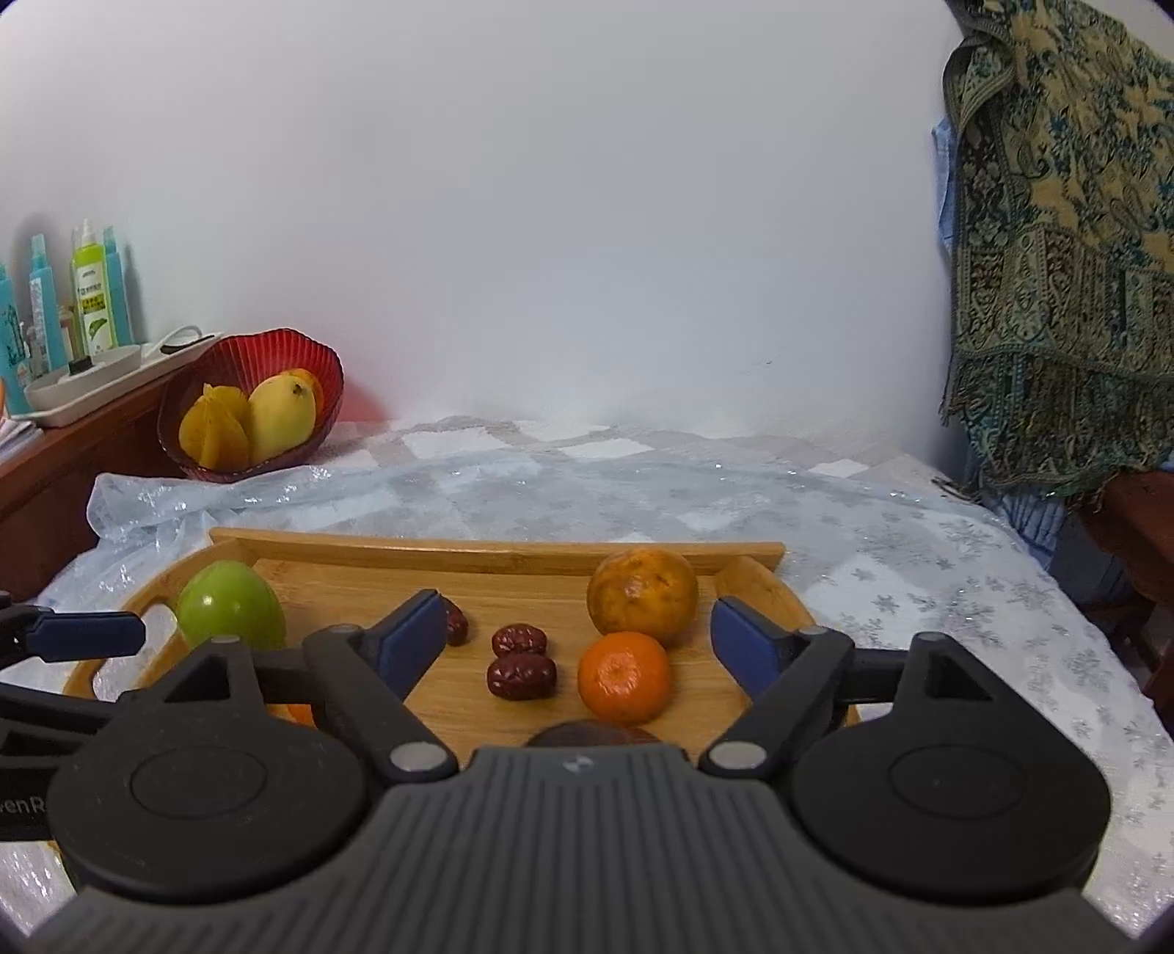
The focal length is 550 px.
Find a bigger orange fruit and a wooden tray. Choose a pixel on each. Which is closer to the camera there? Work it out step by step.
Bigger orange fruit: pixel (646, 588), depth ≈ 23.3 cm
Wooden tray: pixel (323, 581), depth ≈ 30.2 cm
Depths: 23.3 < 30.2
Closer: bigger orange fruit
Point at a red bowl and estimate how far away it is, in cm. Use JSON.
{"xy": [238, 359], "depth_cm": 55.2}
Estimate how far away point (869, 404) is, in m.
0.588
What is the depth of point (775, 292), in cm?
54.9
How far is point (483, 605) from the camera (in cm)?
28.7
